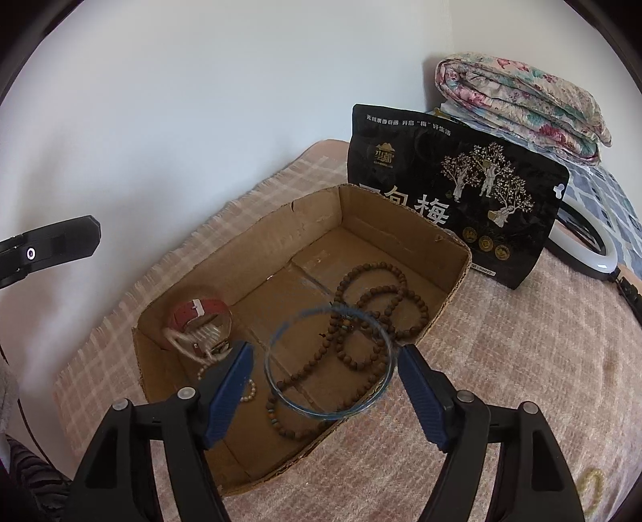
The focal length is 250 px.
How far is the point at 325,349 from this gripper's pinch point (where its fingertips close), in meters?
0.08

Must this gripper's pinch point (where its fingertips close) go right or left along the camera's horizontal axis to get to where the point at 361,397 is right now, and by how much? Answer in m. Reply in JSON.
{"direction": "right", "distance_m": 0.028}

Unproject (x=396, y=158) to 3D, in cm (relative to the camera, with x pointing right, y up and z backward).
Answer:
(7.8, 12.8, -23.3)

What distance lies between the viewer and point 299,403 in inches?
6.93

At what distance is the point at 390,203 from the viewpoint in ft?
0.74

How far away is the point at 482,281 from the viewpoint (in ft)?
0.75

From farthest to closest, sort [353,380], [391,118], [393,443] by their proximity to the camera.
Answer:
[391,118], [353,380], [393,443]

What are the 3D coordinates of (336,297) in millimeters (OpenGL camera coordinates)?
(13, -17, -232)

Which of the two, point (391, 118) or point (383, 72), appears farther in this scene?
point (383, 72)

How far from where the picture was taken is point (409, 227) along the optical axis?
222 millimetres

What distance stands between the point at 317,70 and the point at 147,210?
412mm

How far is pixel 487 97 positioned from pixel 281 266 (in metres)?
0.96

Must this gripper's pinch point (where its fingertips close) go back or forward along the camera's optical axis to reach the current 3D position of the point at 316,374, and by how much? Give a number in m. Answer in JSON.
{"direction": "forward", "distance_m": 0.061}

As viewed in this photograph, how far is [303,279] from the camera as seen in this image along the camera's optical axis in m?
0.25

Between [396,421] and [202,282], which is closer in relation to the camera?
[396,421]

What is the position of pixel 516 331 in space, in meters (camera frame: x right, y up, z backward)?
(0.191, -0.052, -0.185)

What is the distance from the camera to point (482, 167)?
172mm

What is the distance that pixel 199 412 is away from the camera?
0.07m

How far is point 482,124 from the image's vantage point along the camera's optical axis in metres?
0.64

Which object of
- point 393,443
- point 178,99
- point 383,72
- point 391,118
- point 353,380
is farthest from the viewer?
point 383,72

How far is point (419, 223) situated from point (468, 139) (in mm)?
95

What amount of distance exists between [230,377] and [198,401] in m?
0.02

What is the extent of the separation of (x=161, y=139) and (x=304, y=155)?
0.28 metres

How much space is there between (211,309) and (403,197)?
0.728 feet

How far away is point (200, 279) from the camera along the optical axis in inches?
8.32

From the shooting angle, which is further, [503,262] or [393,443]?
[503,262]

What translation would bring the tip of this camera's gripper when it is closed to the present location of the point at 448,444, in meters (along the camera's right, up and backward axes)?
(0.039, -0.016, 0.071)
